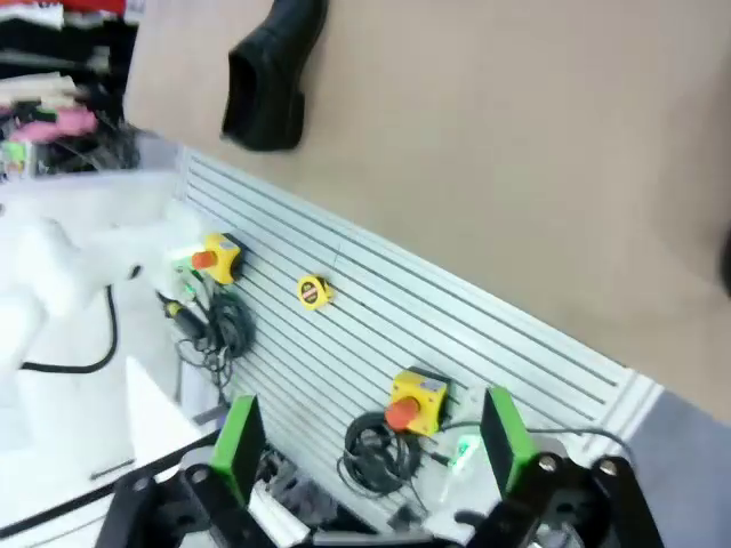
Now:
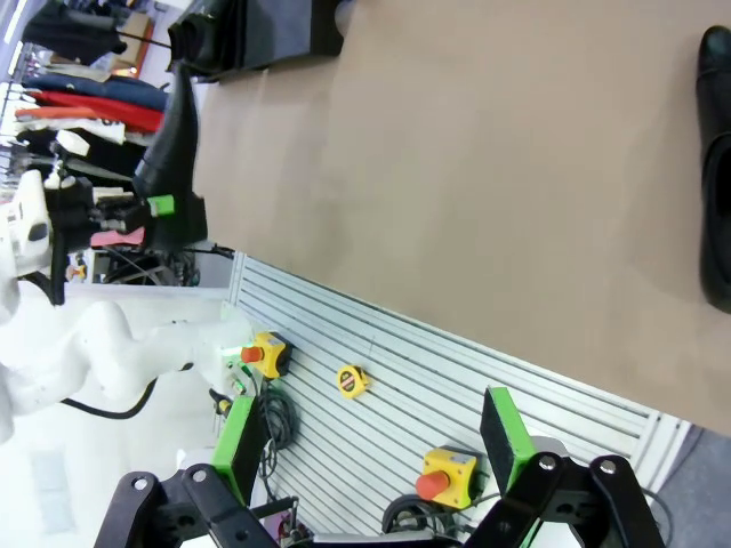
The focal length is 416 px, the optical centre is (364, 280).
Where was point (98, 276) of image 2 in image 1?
[37, 166]
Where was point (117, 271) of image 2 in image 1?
[55, 157]
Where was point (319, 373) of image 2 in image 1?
[276, 280]
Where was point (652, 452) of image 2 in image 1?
[628, 400]
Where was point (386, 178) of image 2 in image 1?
[372, 79]
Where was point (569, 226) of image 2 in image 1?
[588, 171]
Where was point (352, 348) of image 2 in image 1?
[314, 256]
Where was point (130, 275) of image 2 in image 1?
[69, 159]
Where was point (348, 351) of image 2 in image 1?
[310, 259]
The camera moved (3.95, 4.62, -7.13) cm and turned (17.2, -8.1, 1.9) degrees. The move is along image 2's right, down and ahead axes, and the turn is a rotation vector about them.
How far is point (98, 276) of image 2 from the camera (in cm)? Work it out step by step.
Same point in image 1: (37, 166)
Lens distortion: too large to triangulate
Depth ≈ 304.8 cm
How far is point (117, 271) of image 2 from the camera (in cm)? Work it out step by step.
Same point in image 1: (55, 157)
Lens distortion: too large to triangulate
Depth ≈ 314.7 cm
